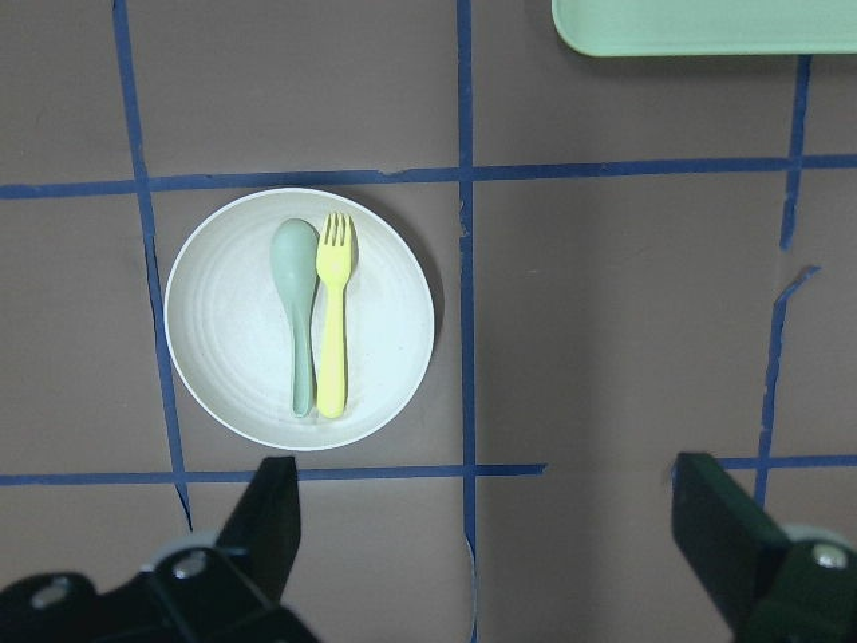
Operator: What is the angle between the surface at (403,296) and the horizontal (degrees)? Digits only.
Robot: 19
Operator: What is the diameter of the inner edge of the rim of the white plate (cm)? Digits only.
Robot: 18.8
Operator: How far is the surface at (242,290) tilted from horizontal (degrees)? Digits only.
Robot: 6
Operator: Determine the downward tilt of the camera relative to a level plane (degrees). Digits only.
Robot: 77
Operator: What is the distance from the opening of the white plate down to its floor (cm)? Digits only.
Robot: 2.4
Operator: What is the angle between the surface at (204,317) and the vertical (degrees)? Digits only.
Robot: 58
